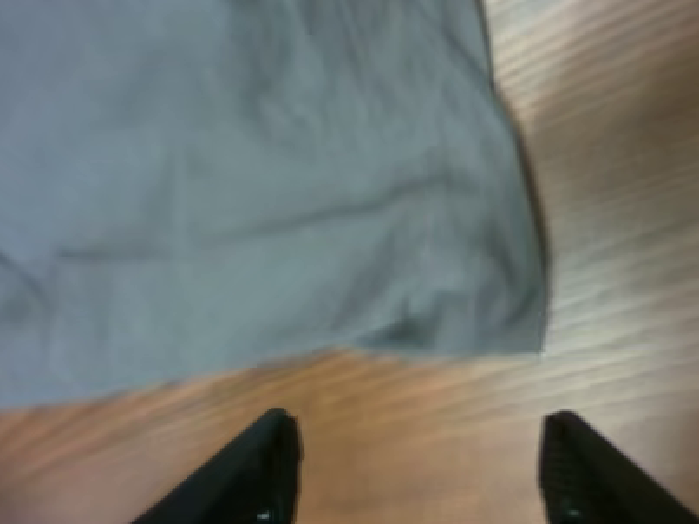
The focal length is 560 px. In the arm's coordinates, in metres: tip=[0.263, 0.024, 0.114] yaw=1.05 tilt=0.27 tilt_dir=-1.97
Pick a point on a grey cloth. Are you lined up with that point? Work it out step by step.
Grey cloth: at (198, 176)
Going straight down, the gripper lands at: (514, 181)
Error right in the image ≈ -0.136 m
Error up in the image ≈ -0.014 m
Image right, in the arm's axes = (cos(yaw), sin(yaw)) = (cos(1.05), sin(1.05)) = (0.498, 0.867)
Image up, in the arm's axes = (-sin(yaw), cos(yaw)) = (-0.867, 0.498)
Move = error right · image right + error up · image up = -0.136 · (0.498, 0.867) + (-0.014) · (-0.867, 0.498) = (-0.056, -0.125) m
New position = tip + move = (0.263, 0.024) + (-0.056, -0.125) = (0.207, -0.101) m
Distance to move = √((-0.056)² + (-0.125)²) = 0.137 m
Lined up (within 0.02 m)? 0.137 ≥ 0.02, so no
